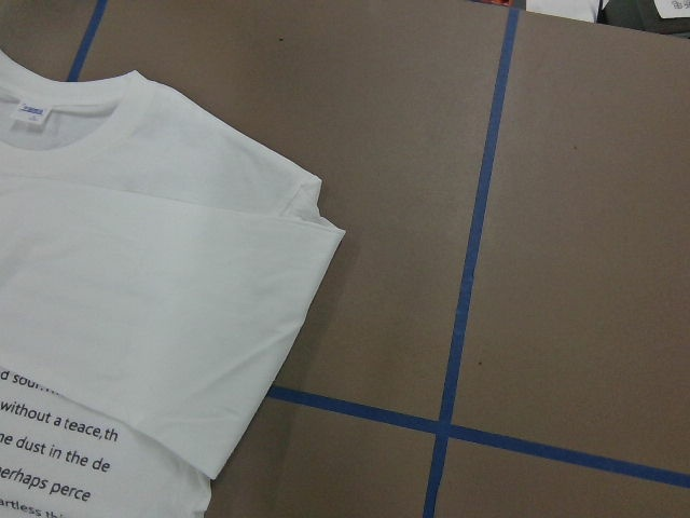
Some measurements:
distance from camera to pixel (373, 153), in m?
0.454 metres

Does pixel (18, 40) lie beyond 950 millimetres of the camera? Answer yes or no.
No

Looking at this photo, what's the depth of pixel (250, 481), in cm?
38.6 centimetres

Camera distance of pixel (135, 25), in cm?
48.9 centimetres

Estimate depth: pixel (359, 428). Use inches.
15.6 inches

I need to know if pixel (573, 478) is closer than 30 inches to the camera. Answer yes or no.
Yes

